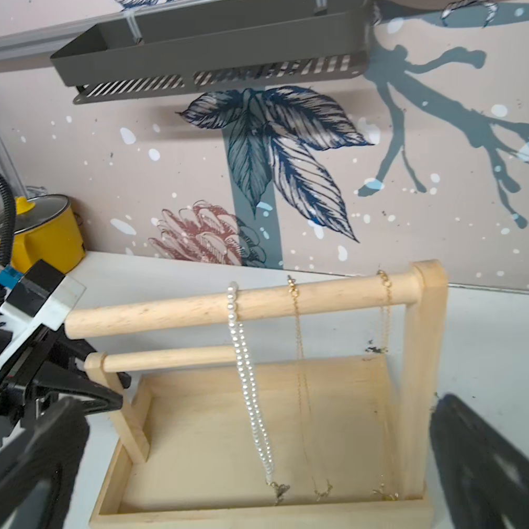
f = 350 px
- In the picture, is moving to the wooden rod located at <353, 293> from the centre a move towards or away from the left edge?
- Away from
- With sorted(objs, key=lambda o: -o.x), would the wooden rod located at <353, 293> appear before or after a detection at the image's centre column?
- Before
